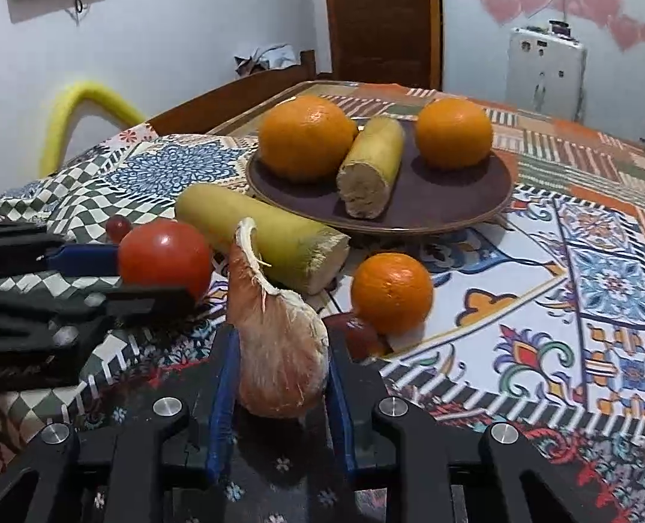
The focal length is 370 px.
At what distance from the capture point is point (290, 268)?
0.565 ft

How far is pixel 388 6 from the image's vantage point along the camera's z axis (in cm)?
218.8

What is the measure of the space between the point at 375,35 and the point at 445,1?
894 mm

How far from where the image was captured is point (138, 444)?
61mm

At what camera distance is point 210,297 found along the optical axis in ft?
0.614

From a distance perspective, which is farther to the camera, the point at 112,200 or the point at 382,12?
the point at 382,12

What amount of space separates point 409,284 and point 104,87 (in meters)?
1.461

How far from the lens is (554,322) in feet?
0.545

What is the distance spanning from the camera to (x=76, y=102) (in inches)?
40.25

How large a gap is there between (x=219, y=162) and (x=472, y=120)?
228 mm

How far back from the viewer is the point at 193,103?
841 millimetres

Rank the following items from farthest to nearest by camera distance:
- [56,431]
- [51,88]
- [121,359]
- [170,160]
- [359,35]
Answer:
[359,35] → [51,88] → [170,160] → [121,359] → [56,431]

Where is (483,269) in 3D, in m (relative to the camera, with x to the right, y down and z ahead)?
(0.093, 0.005, 0.201)

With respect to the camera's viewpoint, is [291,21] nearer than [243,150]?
No

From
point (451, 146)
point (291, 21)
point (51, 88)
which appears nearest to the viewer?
point (451, 146)

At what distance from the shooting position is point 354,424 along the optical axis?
0.257ft

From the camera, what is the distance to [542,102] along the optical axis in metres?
1.369

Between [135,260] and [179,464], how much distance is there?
0.112m

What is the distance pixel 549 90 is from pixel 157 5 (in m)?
1.770

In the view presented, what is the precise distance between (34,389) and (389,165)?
0.211 meters

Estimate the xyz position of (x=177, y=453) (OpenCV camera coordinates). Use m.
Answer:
(-0.028, 0.040, 0.065)

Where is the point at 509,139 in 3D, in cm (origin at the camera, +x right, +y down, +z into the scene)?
(50.0, -30.9, 84.9)

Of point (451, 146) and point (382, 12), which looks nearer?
point (451, 146)
